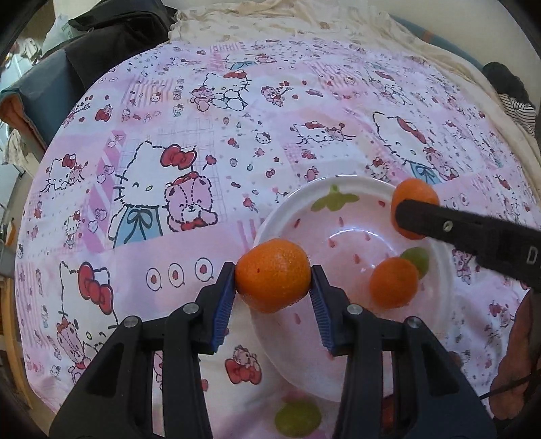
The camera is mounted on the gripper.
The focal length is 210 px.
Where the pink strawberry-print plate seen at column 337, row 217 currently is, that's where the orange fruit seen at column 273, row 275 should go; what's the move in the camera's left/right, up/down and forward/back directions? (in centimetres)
6.0 right, 2.7 up and 9.2 forward
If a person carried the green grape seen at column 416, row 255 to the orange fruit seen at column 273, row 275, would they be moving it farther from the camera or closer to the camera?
closer
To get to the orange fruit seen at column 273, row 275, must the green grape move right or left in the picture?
left
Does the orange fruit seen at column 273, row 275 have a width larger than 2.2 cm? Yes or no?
Yes
